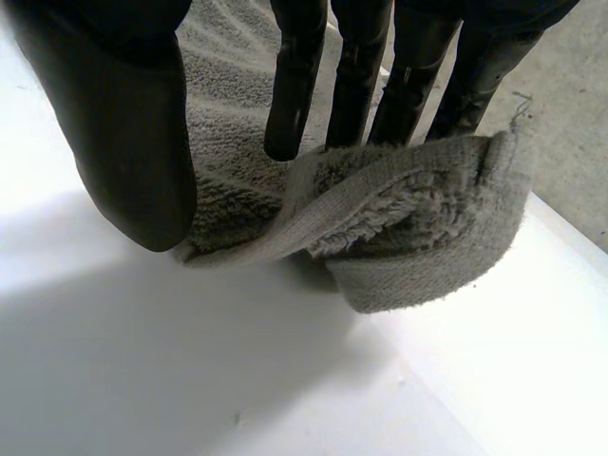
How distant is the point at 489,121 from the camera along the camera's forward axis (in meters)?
0.58

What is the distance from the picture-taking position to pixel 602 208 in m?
0.52

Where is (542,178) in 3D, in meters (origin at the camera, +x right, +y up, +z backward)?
(0.362, 0.070, -0.554)

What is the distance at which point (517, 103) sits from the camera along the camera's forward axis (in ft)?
1.82

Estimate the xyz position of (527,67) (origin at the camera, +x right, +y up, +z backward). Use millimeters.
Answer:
(330, 228, -538)

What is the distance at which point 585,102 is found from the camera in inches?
19.99

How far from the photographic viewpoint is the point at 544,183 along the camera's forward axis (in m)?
0.55

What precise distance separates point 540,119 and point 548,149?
0.151 feet

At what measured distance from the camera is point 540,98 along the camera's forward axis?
21.15 inches

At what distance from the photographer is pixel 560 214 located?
54.7 cm

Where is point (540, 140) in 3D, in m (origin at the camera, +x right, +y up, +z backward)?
(0.353, 0.125, -0.547)

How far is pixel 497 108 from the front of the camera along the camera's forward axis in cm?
57.2

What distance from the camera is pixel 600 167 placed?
1.681 feet
